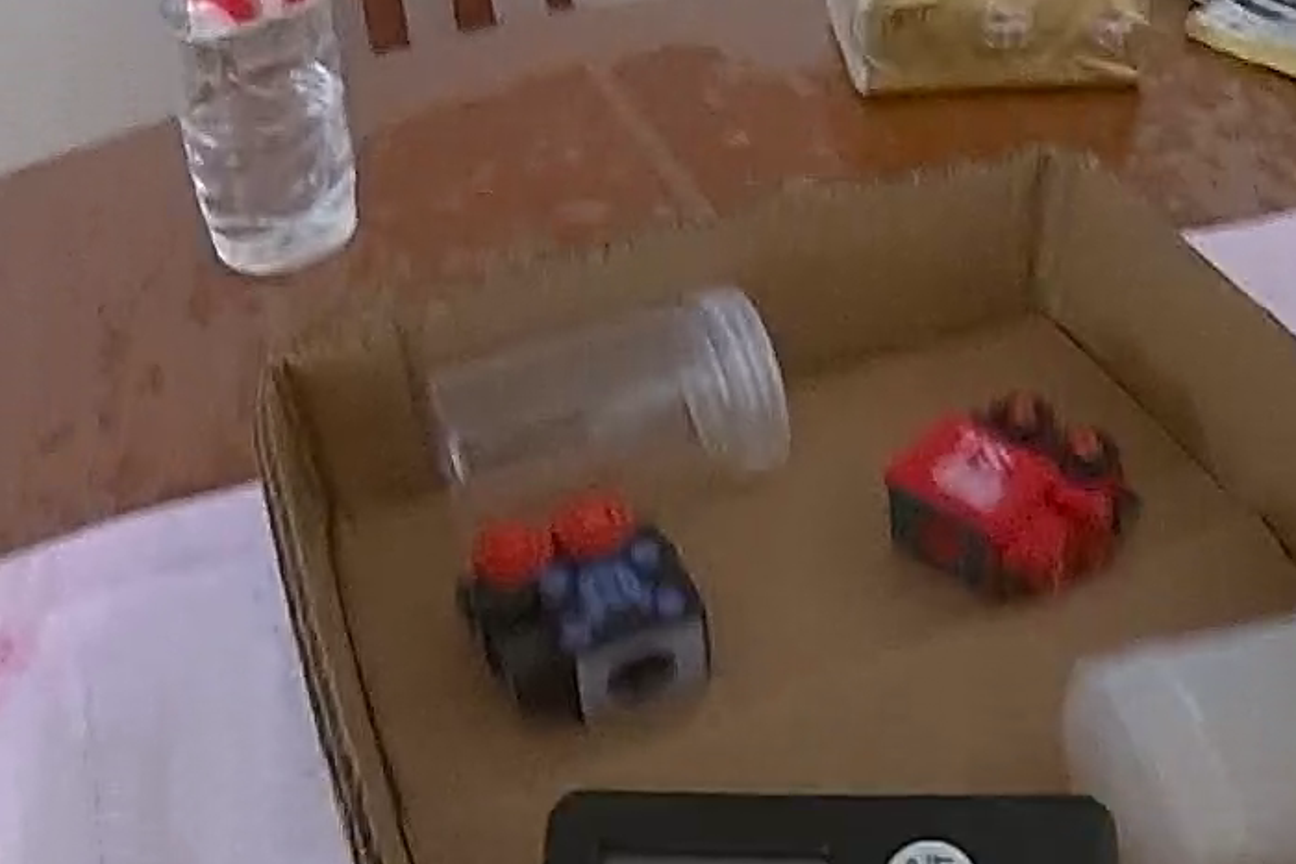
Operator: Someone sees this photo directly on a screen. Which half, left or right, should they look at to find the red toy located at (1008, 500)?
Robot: right
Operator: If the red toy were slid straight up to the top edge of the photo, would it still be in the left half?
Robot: no
